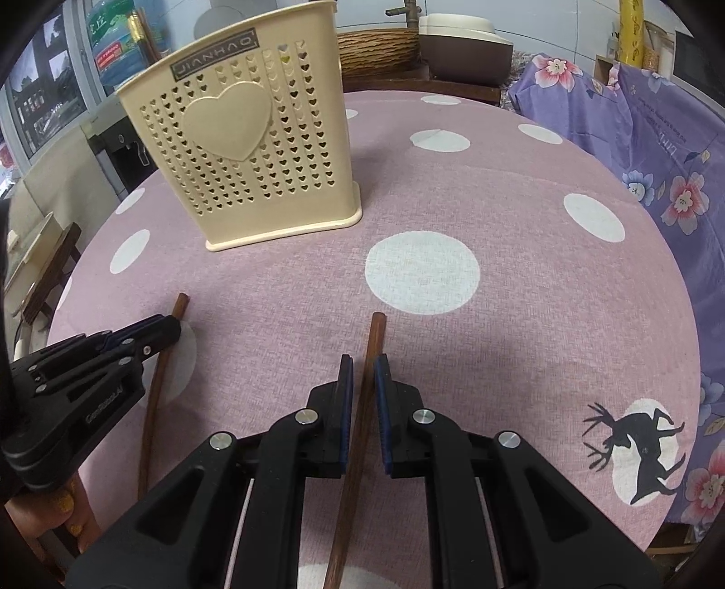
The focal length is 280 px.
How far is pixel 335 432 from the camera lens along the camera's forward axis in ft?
0.250

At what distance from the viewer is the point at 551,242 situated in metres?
0.168

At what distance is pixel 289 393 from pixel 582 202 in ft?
0.947

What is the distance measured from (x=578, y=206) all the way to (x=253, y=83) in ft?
0.885

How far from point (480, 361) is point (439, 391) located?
1.02 inches

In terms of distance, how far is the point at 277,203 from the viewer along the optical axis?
7.00 inches

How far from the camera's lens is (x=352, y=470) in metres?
0.104

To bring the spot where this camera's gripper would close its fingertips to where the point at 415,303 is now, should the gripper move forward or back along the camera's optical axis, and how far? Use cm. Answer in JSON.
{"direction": "forward", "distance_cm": 2.3}

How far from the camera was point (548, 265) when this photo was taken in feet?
0.514

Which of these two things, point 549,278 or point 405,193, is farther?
point 405,193

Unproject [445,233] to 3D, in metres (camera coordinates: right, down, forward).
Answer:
(0.057, -0.041, 0.183)

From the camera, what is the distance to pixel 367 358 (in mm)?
136

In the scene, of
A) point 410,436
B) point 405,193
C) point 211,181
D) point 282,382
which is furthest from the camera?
point 405,193

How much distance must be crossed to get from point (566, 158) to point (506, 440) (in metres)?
0.347

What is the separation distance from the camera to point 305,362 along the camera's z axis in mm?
139

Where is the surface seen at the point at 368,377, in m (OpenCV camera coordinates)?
(0.003, 0.041, 0.130)

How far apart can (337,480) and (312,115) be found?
0.183 meters

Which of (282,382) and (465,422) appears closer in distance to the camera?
(465,422)

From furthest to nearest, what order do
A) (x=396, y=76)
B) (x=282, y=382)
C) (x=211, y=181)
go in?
1. (x=396, y=76)
2. (x=211, y=181)
3. (x=282, y=382)

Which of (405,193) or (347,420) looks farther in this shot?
(405,193)

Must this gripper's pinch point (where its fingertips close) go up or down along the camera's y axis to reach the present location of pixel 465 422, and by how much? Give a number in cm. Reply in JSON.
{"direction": "down", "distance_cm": 2.3}

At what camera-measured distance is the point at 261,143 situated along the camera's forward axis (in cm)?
13.9

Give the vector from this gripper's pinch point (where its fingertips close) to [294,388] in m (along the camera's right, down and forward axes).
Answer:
(-0.035, 0.011, 0.001)

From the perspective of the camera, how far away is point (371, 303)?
0.156 meters

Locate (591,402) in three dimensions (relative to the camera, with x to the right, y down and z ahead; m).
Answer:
(0.120, 0.058, 0.101)

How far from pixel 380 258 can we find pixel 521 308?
92 millimetres

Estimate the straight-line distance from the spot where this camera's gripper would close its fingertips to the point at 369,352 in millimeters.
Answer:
10
